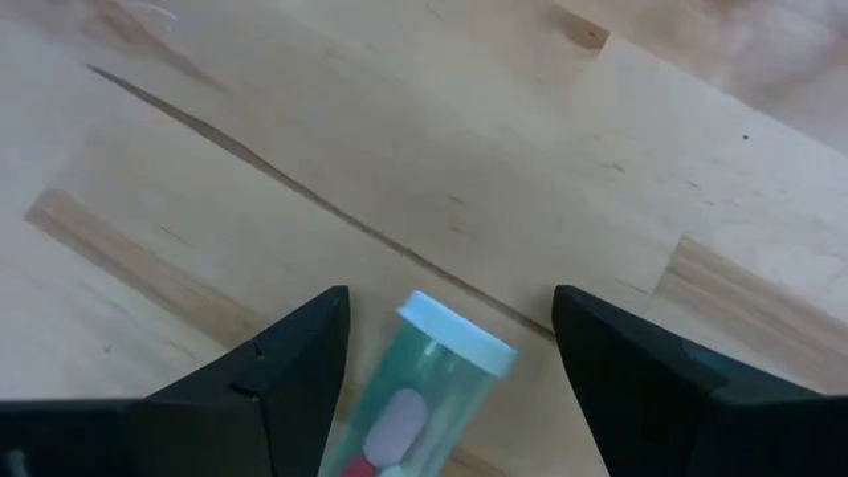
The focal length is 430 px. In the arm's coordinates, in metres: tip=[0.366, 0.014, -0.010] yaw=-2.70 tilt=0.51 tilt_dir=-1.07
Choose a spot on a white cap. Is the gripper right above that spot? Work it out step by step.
White cap: pixel (431, 317)
Where the gripper would land: (461, 307)
Offset right in the picture ≈ -0.009 m
Offset up in the picture ≈ -0.002 m
Picture right, in the arm's axes = (cos(yaw), sin(yaw)) = (cos(-2.70), sin(-2.70)) = (-0.904, -0.427)
Picture up, in the arm's axes = (-sin(yaw), cos(yaw)) = (0.427, -0.904)
Move = offset right × picture right + offset up × picture up = -0.009 × (-0.904, -0.427) + (-0.002) × (0.427, -0.904) = (0.007, 0.006) m
Goal = tip + move = (0.366, 0.014) + (0.007, 0.006) = (0.373, 0.020) m
Distance to move = √(0.007² + 0.006²) = 0.009 m
Lined up (within 0.02 m)? 0.009 < 0.02, so yes
